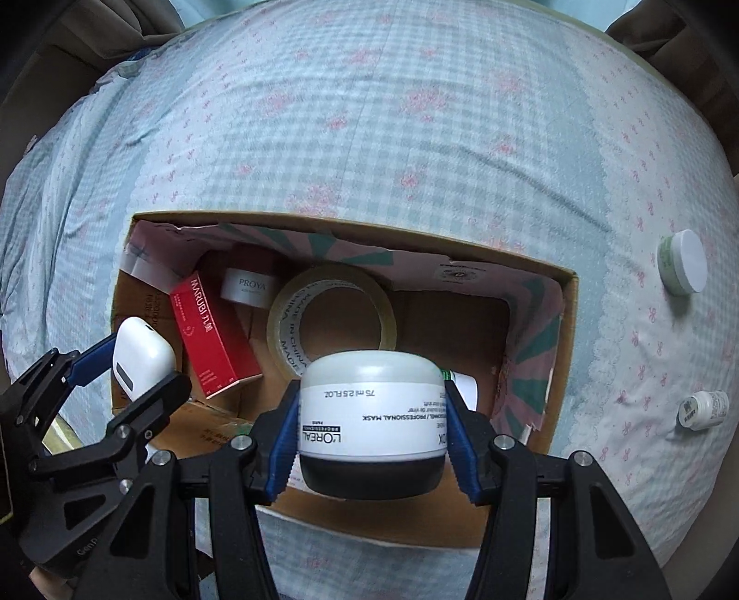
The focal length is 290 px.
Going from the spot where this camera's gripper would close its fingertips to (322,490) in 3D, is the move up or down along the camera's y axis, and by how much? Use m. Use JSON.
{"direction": "down", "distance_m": 0.024}

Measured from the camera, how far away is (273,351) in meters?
0.194

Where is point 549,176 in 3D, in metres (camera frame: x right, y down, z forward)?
(0.163, -0.126, 0.197)

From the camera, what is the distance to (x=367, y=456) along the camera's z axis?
7.5cm

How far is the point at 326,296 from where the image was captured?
0.734 feet

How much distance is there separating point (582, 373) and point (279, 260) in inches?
10.63

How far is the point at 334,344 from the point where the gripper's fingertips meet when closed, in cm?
9.9

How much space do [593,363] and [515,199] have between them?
160mm

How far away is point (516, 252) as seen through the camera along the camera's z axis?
20.5cm

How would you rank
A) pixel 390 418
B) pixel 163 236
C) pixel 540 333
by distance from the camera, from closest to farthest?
pixel 390 418 < pixel 540 333 < pixel 163 236

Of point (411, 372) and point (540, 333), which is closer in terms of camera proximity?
point (411, 372)

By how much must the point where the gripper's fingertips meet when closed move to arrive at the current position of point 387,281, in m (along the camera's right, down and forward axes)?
(0.011, -0.059, 0.067)

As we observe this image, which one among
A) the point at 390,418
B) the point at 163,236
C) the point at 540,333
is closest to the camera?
the point at 390,418

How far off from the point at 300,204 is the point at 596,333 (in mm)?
290

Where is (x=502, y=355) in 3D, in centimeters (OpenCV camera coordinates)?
(10.4, 3.2, 20.3)

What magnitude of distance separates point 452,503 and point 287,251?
0.205 meters

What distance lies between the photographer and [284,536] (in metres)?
0.223

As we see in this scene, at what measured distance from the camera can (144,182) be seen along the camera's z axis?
0.900 feet

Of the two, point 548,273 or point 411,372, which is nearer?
point 411,372

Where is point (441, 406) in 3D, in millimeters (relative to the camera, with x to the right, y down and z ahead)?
(24, 30, 89)

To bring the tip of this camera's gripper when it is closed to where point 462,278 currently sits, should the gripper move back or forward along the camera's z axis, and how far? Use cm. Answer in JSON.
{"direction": "forward", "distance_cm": 3.5}

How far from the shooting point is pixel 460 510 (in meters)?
0.142

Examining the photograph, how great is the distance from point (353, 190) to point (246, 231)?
10.6cm

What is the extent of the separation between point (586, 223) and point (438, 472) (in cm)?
24.6

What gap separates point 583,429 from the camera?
0.621 feet

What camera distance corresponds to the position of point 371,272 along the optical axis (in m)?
0.185

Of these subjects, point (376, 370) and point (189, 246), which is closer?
point (376, 370)
